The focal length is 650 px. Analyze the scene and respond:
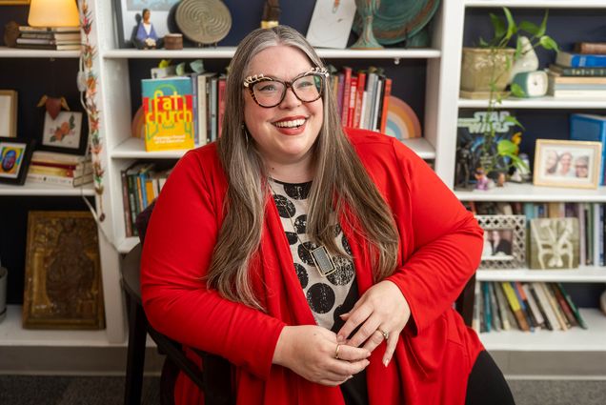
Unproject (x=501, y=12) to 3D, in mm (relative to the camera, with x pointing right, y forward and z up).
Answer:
(772, 2516, 736)

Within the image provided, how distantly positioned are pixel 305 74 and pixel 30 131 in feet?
5.37

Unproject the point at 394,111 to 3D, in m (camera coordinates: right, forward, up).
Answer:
(0.37, 2.60, 0.37)

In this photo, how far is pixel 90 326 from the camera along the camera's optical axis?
8.66 ft

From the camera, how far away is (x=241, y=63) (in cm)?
152

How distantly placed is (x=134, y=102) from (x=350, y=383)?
5.27ft

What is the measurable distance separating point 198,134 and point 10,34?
0.77 m

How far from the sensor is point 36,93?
8.69ft

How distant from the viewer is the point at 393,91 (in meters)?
2.63

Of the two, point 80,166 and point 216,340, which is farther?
point 80,166

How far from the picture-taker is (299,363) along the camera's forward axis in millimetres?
1375

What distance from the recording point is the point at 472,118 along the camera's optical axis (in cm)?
253

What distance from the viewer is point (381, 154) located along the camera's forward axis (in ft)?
5.45

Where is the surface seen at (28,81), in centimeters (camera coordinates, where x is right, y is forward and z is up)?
(-112, 264, 49)

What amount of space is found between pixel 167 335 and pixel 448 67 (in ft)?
4.50

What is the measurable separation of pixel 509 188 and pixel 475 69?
48cm

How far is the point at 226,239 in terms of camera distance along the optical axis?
1488 millimetres

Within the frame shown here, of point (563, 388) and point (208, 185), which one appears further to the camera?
point (563, 388)

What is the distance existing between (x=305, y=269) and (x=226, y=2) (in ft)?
4.56

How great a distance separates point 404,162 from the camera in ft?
5.43

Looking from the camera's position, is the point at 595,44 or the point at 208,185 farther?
the point at 595,44
